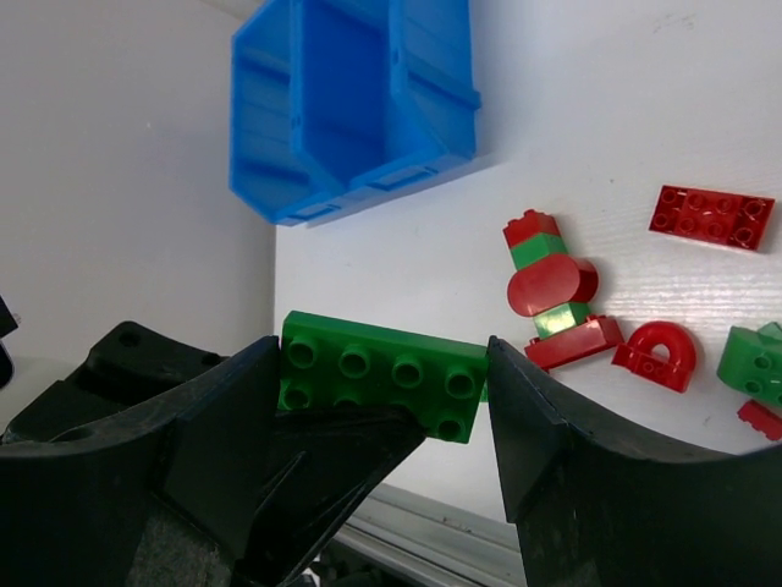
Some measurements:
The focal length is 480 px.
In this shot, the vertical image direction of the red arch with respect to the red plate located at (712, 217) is down.
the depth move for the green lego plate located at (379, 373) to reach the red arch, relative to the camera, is farther
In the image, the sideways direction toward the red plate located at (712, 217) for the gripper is right.
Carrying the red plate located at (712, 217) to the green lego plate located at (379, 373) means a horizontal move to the left in the frame.
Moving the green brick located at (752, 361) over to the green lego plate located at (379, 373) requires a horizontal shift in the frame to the left.
